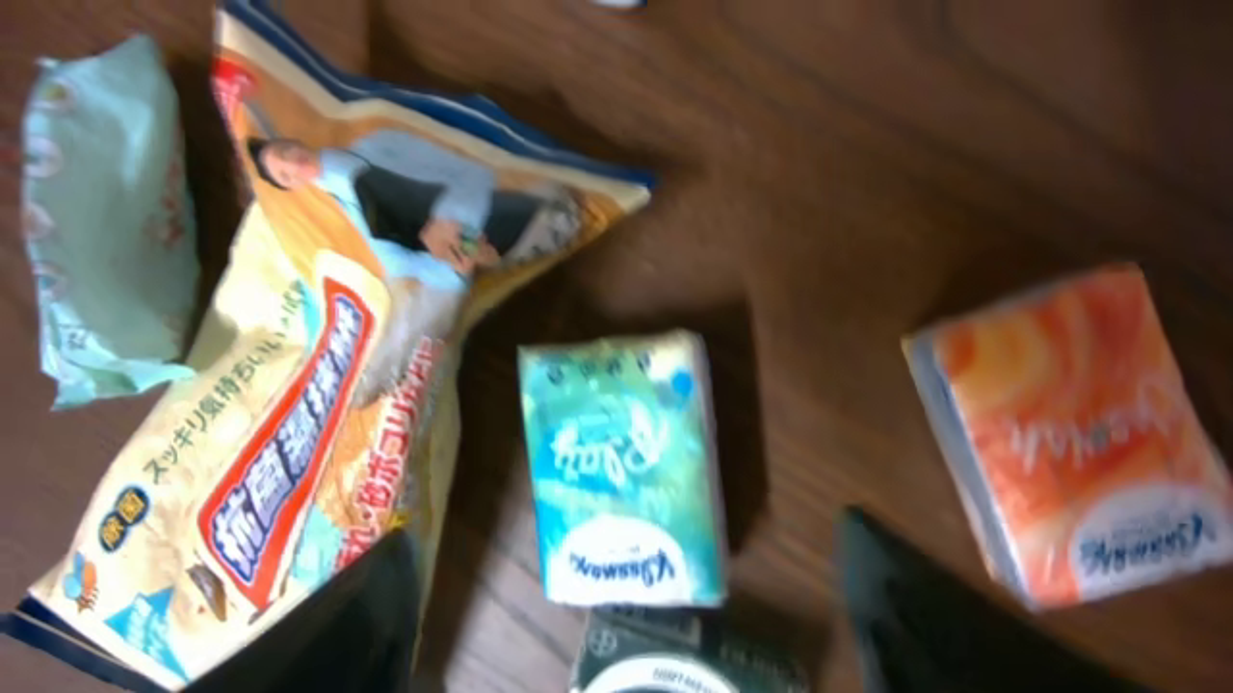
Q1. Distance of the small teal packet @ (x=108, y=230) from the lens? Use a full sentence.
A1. The camera is separated from the small teal packet @ (x=108, y=230) by 19.2 cm.

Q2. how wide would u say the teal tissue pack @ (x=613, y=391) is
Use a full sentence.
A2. To fit around the teal tissue pack @ (x=613, y=391), the fingers should spread 5.1 cm.

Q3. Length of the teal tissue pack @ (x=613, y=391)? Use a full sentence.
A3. The maximum extent of the teal tissue pack @ (x=613, y=391) is roughly 7.1 cm.

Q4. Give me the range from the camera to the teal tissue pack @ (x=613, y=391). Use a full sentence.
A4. Along the camera's viewing axis, the teal tissue pack @ (x=613, y=391) is 16.7 cm out.

